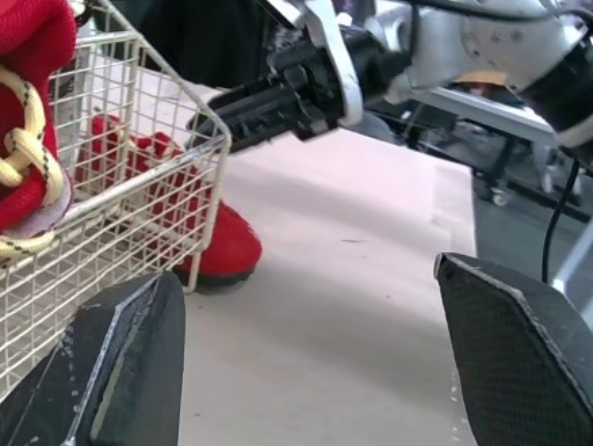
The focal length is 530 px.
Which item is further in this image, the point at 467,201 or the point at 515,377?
the point at 467,201

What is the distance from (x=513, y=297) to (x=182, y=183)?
234 mm

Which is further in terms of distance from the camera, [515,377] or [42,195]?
[42,195]

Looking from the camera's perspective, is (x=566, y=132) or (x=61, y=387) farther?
(x=566, y=132)

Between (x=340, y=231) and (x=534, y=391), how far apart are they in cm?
39.1

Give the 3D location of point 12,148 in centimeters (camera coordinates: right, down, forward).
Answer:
(-8.2, -2.1, 15.2)

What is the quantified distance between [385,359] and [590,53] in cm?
21.7

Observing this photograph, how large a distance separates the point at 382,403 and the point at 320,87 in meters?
0.185

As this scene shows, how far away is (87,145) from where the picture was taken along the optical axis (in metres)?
0.315

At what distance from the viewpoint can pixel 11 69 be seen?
14.6 centimetres

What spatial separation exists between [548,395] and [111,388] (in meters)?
0.051

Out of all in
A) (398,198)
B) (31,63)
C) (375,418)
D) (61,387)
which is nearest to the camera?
(61,387)

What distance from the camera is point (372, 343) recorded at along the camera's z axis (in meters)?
0.334

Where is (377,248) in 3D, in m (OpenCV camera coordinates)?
(0.065, 0.022, 0.446)

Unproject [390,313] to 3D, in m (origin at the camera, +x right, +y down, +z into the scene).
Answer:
(0.063, 0.062, 0.366)

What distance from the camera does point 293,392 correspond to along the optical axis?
0.280 metres

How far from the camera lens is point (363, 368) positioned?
0.311 m

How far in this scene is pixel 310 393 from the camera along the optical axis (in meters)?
0.282

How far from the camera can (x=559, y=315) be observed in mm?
73

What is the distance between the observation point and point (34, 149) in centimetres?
14.4

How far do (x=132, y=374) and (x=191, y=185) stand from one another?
0.796ft

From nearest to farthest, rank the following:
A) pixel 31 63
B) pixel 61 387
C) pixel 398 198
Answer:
pixel 61 387 → pixel 31 63 → pixel 398 198

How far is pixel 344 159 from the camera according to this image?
0.622 metres
